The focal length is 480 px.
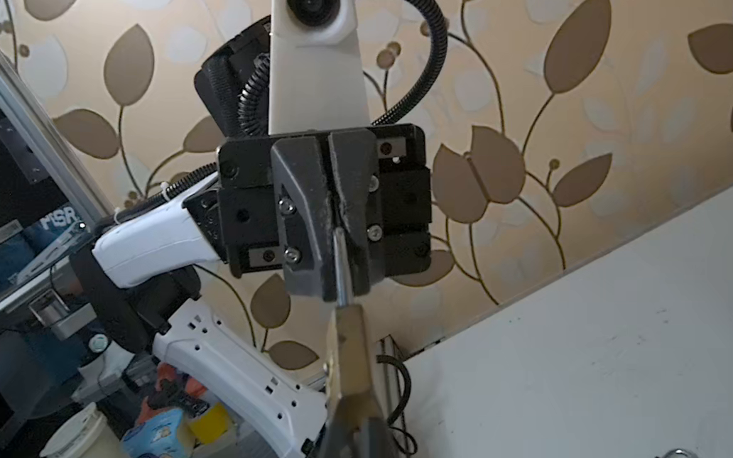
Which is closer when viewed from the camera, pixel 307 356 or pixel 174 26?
pixel 174 26

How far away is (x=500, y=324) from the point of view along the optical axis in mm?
754

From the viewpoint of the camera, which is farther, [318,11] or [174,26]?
[174,26]

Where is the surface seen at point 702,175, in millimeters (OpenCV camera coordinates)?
(551, -86, 789)

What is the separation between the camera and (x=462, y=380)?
70.6cm

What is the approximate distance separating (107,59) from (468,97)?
1.808 ft

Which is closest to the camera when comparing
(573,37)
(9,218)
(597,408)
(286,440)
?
(286,440)

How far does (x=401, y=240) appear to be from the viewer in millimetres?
236

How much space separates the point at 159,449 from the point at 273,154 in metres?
0.862

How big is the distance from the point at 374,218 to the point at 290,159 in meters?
0.046

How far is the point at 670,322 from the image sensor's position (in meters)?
0.600

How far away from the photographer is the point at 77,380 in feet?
5.129

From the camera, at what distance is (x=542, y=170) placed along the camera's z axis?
0.776m

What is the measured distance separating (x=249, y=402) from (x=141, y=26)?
0.519 metres

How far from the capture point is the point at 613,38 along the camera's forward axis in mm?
704

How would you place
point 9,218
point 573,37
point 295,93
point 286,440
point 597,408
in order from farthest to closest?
point 9,218 → point 573,37 → point 597,408 → point 286,440 → point 295,93

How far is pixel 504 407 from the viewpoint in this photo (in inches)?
24.80

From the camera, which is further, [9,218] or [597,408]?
[9,218]

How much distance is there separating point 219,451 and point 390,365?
1.098ft

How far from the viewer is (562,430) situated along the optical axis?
0.567 meters

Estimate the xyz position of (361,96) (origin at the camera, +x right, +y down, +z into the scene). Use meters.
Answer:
(-0.002, -0.061, 0.227)

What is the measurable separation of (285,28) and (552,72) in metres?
0.632

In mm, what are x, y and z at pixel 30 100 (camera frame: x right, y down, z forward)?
(-514, -186, 705)
